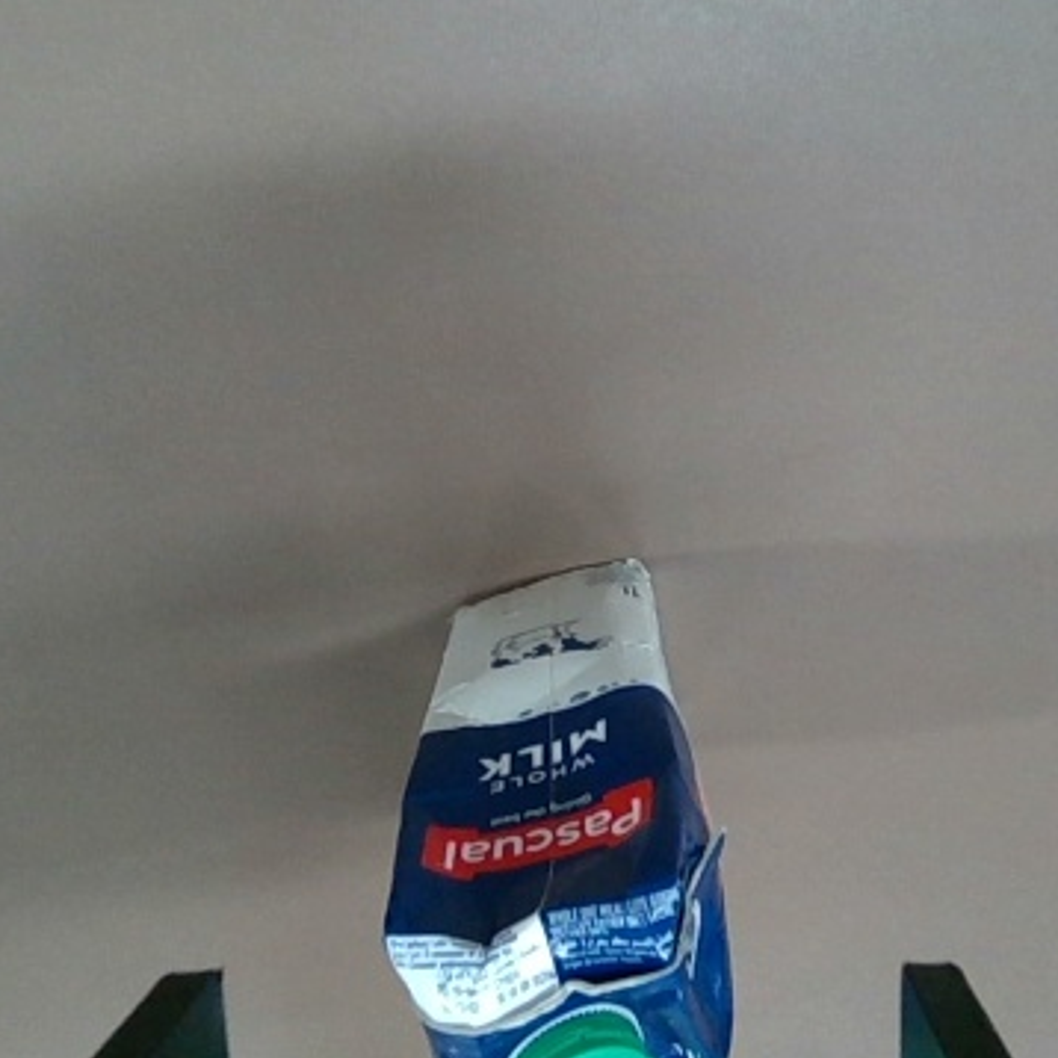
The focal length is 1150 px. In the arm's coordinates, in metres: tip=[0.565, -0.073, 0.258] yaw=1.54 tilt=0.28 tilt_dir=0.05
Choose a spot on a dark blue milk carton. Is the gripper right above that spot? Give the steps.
Dark blue milk carton: pixel (557, 896)
Spot straight below the gripper: (581, 453)
Gap right in the image ≈ -0.005 m
Gap up in the image ≈ -0.042 m
Image right, in the arm's axes = (cos(yaw), sin(yaw)) = (cos(1.54), sin(1.54)) = (0.031, 1.000)
Image up, in the arm's axes = (-sin(yaw), cos(yaw)) = (-1.000, 0.031)
Move = gap right × image right + gap up × image up = -0.005 × (0.031, 1.000) + (-0.042) × (-1.000, 0.031) = (0.042, -0.006) m
New position = tip + move = (0.565, -0.073) + (0.042, -0.006) = (0.607, -0.079) m
Distance to move = √(0.042² + (-0.006)²) = 0.042 m
Lined up (within 0.02 m)? 0.042 ≥ 0.02, so no
